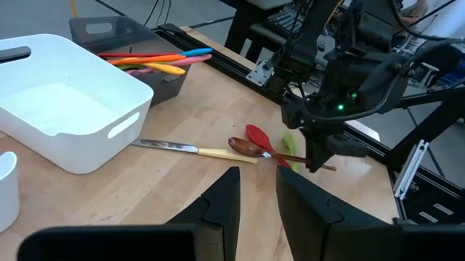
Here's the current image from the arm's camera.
**Question:** Measure the sideways offset of the white bin located at 75,102 from the jaws. (in centimetres) Answer in JSON. Positive means right.
**Answer:** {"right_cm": -26.6}

**Question:** I need the approach-axis distance from the fingertips to the red spatula located at 259,138. (in centimetres) Answer in JSON.
**Answer:** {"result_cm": 34.2}

**Question:** The wooden spoon located at 241,145: how far in front of the fingers, along the direction the hand points (centimetres)? Answer in JSON.
**Answer:** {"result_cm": 30.4}

**Question:** how far is the white bin located at 75,102 in front of gripper along the direction its pointing
(in centimetres) Answer in JSON.
**Answer:** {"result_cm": 27.0}

**Question:** Is the red spatula located at 259,138 further left than the gripper is? Answer in JSON.
**Answer:** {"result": false}

